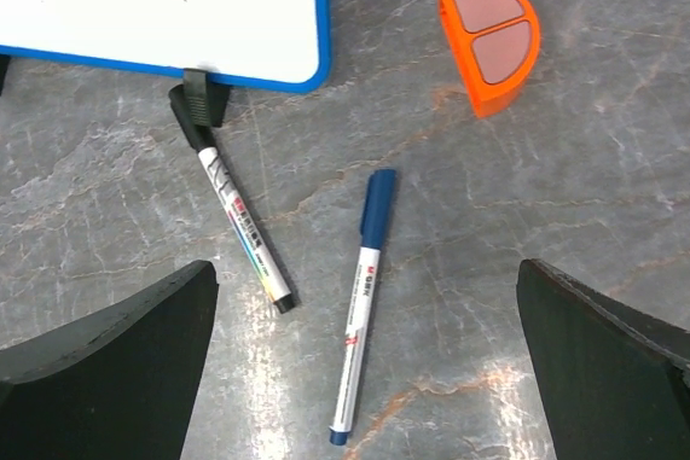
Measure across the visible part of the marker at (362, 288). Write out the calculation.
Real size ≈ 14.1 cm
Edges: (335, 444), (384, 169)
Apparent size = √((384 − 335)² + (444 − 169)²) = 279 px
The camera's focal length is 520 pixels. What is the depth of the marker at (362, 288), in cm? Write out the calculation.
Distance = focal length × real size ÷ apparent size = 520 × 14.1 ÷ 279 = 26.3 cm
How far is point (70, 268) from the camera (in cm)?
30.2
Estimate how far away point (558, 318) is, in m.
0.118
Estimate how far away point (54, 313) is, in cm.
30.0
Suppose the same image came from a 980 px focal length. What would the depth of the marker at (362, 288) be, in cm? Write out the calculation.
Distance = focal length × real size ÷ apparent size = 980 × 14.1 ÷ 279 = 49.5 cm
